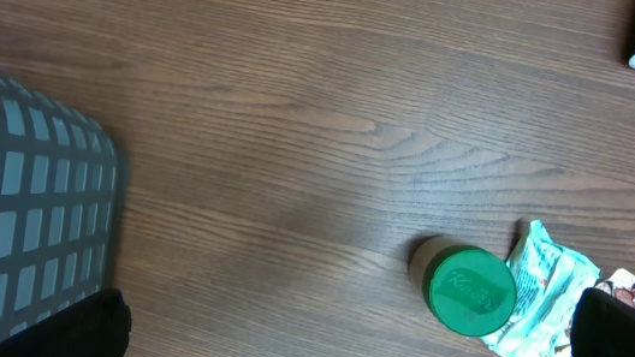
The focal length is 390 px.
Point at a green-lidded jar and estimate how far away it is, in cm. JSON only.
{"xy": [463, 281], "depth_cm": 29.3}
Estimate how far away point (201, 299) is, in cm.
38.1
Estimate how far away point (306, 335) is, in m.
0.376
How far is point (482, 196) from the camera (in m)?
0.377
